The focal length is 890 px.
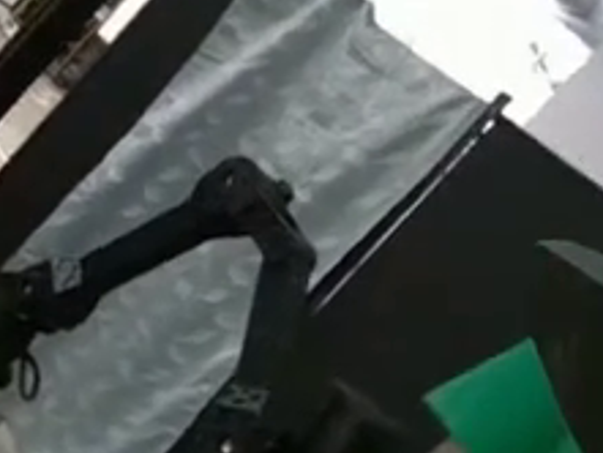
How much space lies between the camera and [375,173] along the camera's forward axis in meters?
2.53

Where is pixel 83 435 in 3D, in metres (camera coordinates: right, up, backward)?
(-0.654, -0.618, -2.629)

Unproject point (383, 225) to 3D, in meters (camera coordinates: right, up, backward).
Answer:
(0.211, 0.010, -2.505)

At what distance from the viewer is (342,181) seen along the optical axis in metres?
2.55

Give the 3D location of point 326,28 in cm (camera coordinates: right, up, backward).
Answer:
(6.7, 60.1, -268.2)

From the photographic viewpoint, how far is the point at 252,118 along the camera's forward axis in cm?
267.9

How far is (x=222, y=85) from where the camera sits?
2.64 meters

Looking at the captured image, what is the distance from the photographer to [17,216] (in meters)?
2.67

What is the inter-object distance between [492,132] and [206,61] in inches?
33.61

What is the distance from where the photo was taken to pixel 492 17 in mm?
3961

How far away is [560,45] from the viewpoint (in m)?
3.83

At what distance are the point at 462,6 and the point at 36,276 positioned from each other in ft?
11.04

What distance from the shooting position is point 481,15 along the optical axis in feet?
13.06

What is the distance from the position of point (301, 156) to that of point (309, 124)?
10.2cm

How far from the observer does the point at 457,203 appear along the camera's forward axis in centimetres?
245.7
